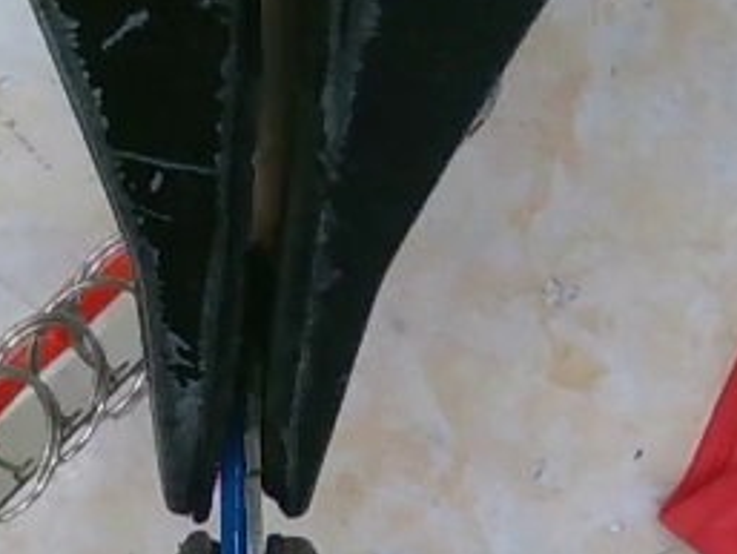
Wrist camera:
[request] Which one's further back, pixel (182, 486) or pixel (718, 96)? Reply in plain English.
[reply] I think pixel (718, 96).
[request] Order pixel (334, 500) and pixel (173, 116) by distance to the camera: which is closest? Reply in plain English.
[reply] The nearer one is pixel (173, 116).
[request] Which object lies further away from the lens, pixel (405, 53) or pixel (18, 523)? Reply in plain English.
[reply] Pixel (18, 523) sits farther back.
[request] Could you estimate how far pixel (207, 354) is from the camera? Reply in plain English.
[reply] Somewhere near 4.1 inches.
[request] Find the distance between pixel (18, 523) and pixel (405, 53). Reply in plain English.
[reply] Looks like 11.3 inches.
